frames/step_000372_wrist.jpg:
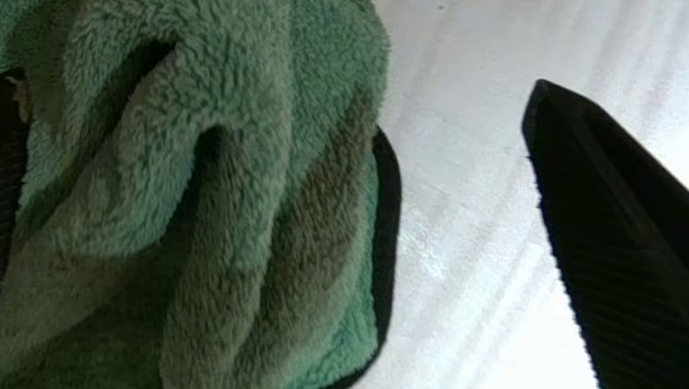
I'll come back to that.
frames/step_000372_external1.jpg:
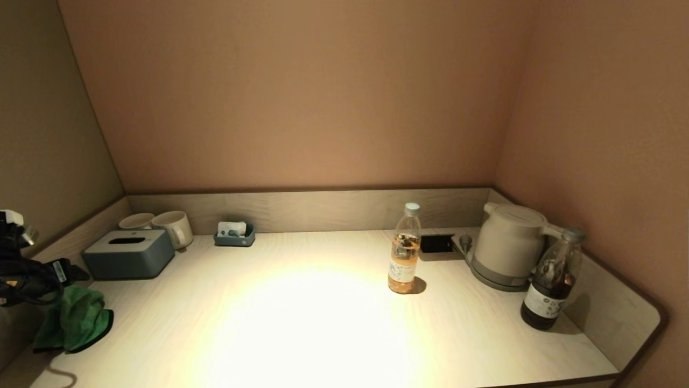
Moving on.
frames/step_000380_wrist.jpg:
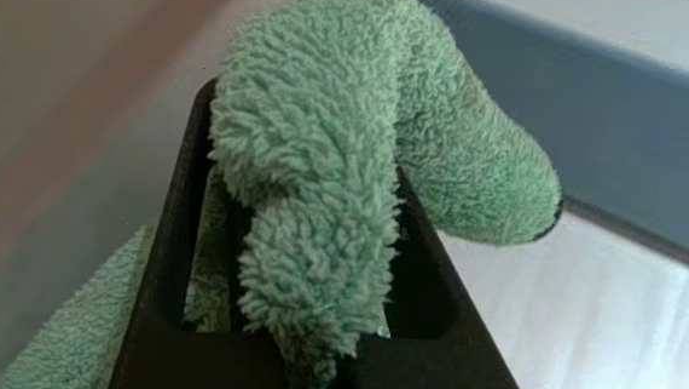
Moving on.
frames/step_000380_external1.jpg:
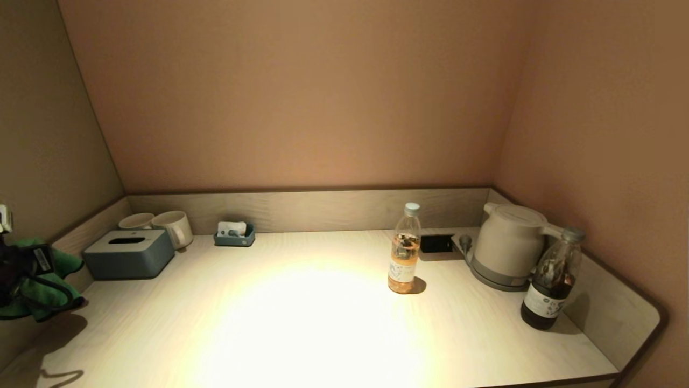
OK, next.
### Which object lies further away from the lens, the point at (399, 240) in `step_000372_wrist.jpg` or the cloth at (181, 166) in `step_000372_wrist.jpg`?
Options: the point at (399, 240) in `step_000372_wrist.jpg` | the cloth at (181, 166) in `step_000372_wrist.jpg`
the point at (399, 240) in `step_000372_wrist.jpg`

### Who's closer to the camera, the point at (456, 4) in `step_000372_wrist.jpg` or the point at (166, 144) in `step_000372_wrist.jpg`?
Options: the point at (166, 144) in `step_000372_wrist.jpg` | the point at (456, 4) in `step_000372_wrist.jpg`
the point at (166, 144) in `step_000372_wrist.jpg`

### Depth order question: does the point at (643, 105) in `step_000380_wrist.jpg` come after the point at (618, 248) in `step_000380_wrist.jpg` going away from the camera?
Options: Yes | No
No

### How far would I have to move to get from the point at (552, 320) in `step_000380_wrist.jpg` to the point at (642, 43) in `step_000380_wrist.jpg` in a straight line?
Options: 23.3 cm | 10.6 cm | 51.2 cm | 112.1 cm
10.6 cm

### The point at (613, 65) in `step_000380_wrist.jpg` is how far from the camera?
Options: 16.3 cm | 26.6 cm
26.6 cm

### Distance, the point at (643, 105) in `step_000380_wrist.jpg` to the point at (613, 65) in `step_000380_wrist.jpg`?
1.8 cm

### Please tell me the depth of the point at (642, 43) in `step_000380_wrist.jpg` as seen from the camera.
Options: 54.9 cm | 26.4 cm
26.4 cm

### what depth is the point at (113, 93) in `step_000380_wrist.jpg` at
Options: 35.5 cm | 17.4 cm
17.4 cm

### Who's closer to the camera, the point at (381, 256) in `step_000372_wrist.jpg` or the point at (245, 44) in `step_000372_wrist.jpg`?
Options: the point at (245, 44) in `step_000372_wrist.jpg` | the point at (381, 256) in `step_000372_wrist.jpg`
the point at (245, 44) in `step_000372_wrist.jpg`

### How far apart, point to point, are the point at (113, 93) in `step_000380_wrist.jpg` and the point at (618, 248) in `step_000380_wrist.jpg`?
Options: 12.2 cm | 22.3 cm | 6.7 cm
22.3 cm

